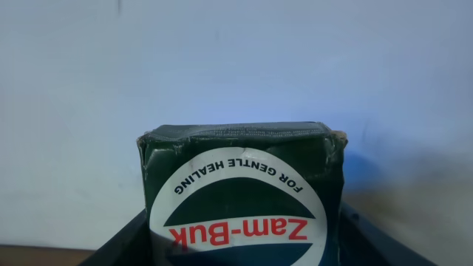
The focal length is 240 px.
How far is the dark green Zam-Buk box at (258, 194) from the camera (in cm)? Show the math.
Actual size ~ 6.0 cm
Endpoints: (145, 194), (341, 194)
Apparent size = 341 - 145 = 196 px
Distance = focal length * actual size / apparent size = 240 * 6.0 / 196 = 7.3 cm
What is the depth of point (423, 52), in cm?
12.0
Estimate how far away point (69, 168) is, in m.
0.254
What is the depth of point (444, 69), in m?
0.121
